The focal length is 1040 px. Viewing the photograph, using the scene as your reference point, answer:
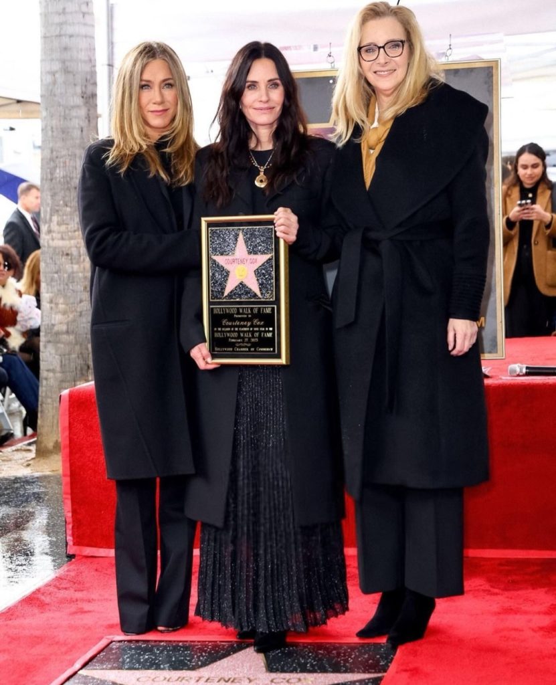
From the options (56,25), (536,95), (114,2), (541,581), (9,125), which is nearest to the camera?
(541,581)

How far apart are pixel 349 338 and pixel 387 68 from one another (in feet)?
2.68

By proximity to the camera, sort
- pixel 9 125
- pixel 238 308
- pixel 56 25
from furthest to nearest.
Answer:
pixel 9 125
pixel 56 25
pixel 238 308

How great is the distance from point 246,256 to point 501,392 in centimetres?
154

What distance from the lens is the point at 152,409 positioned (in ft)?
10.9

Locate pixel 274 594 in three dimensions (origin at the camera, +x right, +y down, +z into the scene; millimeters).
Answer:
(-10, 776, 3193)

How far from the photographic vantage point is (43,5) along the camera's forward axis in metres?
6.55

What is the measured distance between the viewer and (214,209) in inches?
126

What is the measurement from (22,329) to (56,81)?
7.40ft

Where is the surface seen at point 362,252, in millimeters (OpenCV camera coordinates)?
(257, -272, 3133)

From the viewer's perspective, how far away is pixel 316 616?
3262 mm

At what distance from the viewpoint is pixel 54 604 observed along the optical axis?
383cm

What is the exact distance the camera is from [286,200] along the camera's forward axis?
10.3ft

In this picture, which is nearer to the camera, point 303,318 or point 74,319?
point 303,318

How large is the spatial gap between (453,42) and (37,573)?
3212mm

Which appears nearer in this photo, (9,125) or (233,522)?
(233,522)

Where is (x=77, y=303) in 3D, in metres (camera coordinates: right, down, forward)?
(-1.27, -0.25, 6.54)

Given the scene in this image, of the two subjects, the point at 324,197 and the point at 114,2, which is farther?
the point at 114,2

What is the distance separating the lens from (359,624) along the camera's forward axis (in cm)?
349

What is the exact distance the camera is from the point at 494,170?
452cm

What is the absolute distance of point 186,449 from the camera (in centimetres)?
328

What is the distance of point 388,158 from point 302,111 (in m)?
0.33

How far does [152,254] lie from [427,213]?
0.85m
